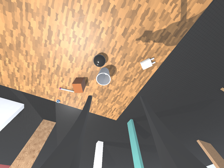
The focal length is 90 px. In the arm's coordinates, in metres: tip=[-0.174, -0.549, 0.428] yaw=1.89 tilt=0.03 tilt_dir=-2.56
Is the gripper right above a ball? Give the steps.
Ball: pixel (99, 60)
Going straight down, the gripper lands at: (112, 49)
Error right in the image ≈ -0.058 m
Error up in the image ≈ -0.037 m
Image right, in the arm's axes = (cos(yaw), sin(yaw)) = (cos(1.89), sin(1.89)) = (-0.314, 0.949)
Image up, in the arm's axes = (-sin(yaw), cos(yaw)) = (-0.949, -0.314)
Move = error right * image right + error up * image up = -0.058 * (-0.314, 0.949) + (-0.037) * (-0.949, -0.314) = (0.053, -0.043) m
Target = tip + move = (-0.174, -0.549) + (0.053, -0.043) = (-0.121, -0.592) m
Length of the move = sqrt(0.053^2 + (-0.043)^2) = 0.068 m
Lined up (within 0.02 m)? 0.068 >= 0.02, so no
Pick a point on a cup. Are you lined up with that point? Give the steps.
Cup: pixel (103, 76)
Going straight down, the gripper lands at: (112, 49)
Error right in the image ≈ -0.046 m
Error up in the image ≈ -0.135 m
Image right, in the arm's axes = (cos(yaw), sin(yaw)) = (cos(1.89), sin(1.89)) = (-0.314, 0.949)
Image up, in the arm's axes = (-sin(yaw), cos(yaw)) = (-0.949, -0.314)
Move = error right * image right + error up * image up = -0.046 * (-0.314, 0.949) + (-0.135) * (-0.949, -0.314) = (0.143, -0.001) m
Target = tip + move = (-0.174, -0.549) + (0.143, -0.001) = (-0.031, -0.550) m
Length of the move = sqrt(0.143^2 + (-0.001)^2) = 0.143 m
Lined up (within 0.02 m)? 0.143 >= 0.02, so no
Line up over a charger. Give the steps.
Charger: pixel (147, 63)
Going straight down, the gripper lands at: (112, 49)
Error right in the image ≈ 0.165 m
Error up in the image ≈ -0.060 m
Image right, in the arm's axes = (cos(yaw), sin(yaw)) = (cos(1.89), sin(1.89)) = (-0.314, 0.949)
Image up, in the arm's axes = (-sin(yaw), cos(yaw)) = (-0.949, -0.314)
Move = error right * image right + error up * image up = 0.165 * (-0.314, 0.949) + (-0.060) * (-0.949, -0.314) = (0.005, 0.175) m
Target = tip + move = (-0.174, -0.549) + (0.005, 0.175) = (-0.169, -0.374) m
Length of the move = sqrt(0.005^2 + 0.175^2) = 0.175 m
Lined up to begin with (within 0.02 m)? 0.175 >= 0.02, so no
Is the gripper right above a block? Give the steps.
Block: pixel (79, 85)
Going straight down, the gripper lands at: (112, 49)
Error right in the image ≈ -0.164 m
Error up in the image ≈ -0.156 m
Image right, in the arm's axes = (cos(yaw), sin(yaw)) = (cos(1.89), sin(1.89)) = (-0.314, 0.949)
Image up, in the arm's axes = (-sin(yaw), cos(yaw)) = (-0.949, -0.314)
Move = error right * image right + error up * image up = -0.164 * (-0.314, 0.949) + (-0.156) * (-0.949, -0.314) = (0.200, -0.107) m
Target = tip + move = (-0.174, -0.549) + (0.200, -0.107) = (0.026, -0.656) m
Length of the move = sqrt(0.200^2 + (-0.107)^2) = 0.227 m
Lined up (within 0.02 m)? 0.227 >= 0.02, so no
